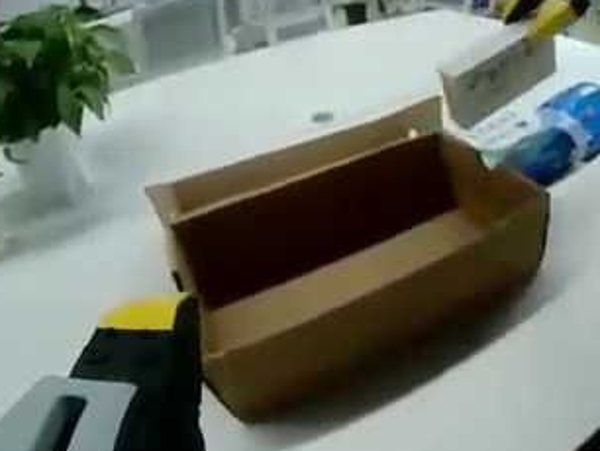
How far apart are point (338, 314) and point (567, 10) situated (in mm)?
291

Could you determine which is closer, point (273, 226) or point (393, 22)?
point (273, 226)

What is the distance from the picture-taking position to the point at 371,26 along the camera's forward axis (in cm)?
114.7

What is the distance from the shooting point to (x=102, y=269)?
0.484m

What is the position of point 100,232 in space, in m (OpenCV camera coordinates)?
(-0.288, 0.027, 0.549)

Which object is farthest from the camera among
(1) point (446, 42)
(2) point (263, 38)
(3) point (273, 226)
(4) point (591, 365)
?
(2) point (263, 38)

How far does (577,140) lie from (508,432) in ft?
1.198

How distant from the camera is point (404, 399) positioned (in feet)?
0.947

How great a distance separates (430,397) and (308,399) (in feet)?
0.297

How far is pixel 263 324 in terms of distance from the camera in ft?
1.236

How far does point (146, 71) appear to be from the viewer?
1.859m

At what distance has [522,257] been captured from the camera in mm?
309

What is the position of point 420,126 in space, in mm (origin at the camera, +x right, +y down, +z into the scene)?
(139, -114, 455)

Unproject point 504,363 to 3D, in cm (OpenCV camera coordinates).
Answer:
(14.6, 11.5, 28.2)

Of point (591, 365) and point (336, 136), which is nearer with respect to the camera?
point (591, 365)

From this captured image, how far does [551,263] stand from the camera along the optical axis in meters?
0.337

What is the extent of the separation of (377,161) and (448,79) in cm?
11.8

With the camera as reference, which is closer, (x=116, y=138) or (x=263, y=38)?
(x=116, y=138)

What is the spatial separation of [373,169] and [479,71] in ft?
0.469

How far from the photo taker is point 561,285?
31.6cm

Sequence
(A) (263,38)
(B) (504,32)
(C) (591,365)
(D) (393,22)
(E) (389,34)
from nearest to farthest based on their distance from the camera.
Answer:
(C) (591,365), (B) (504,32), (E) (389,34), (D) (393,22), (A) (263,38)

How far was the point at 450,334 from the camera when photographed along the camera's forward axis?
12.58 inches

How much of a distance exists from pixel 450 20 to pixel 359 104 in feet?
2.100
